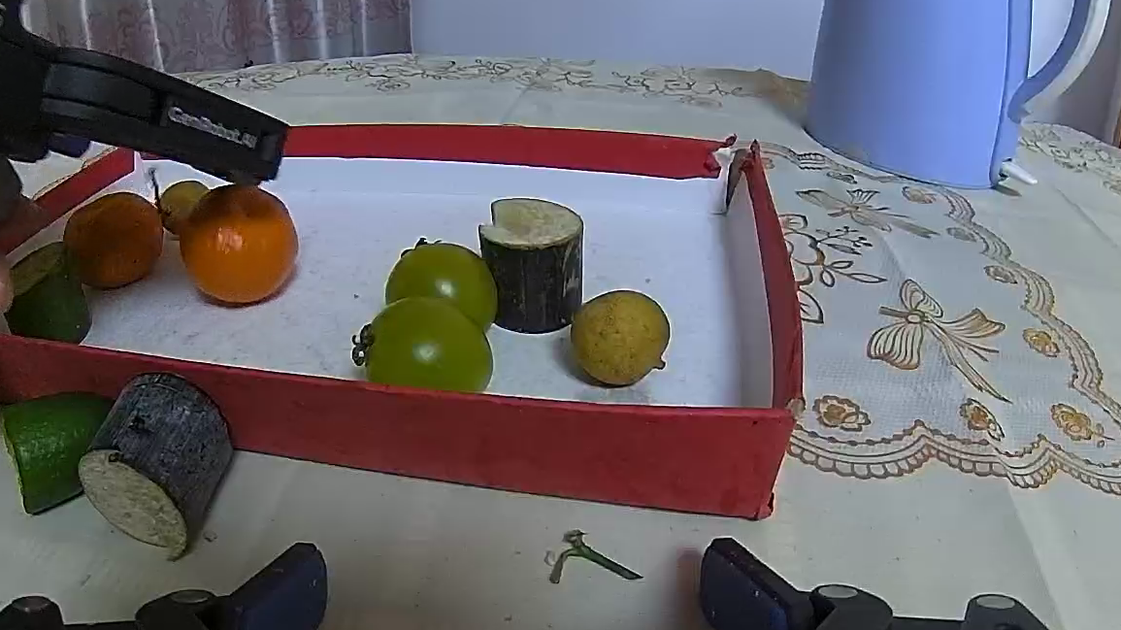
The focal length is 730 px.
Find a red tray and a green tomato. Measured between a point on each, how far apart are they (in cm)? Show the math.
Red tray: pixel (626, 454), depth ≈ 17.0 cm
Green tomato: pixel (426, 345), depth ≈ 19.0 cm
Offset in the image plane ≈ 5.6 cm
Depth offset = 19.0 - 17.0 = 2.0 cm
Distance = √(offset in the image plane² + depth offset²) = √(5.6² + 2.0²) = 5.9 cm
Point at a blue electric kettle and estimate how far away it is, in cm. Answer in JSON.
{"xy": [922, 85], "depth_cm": 37.2}
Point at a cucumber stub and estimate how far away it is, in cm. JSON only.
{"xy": [49, 432], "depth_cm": 17.0}
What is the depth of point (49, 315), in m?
0.23
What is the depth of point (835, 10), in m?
0.40
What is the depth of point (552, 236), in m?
0.23
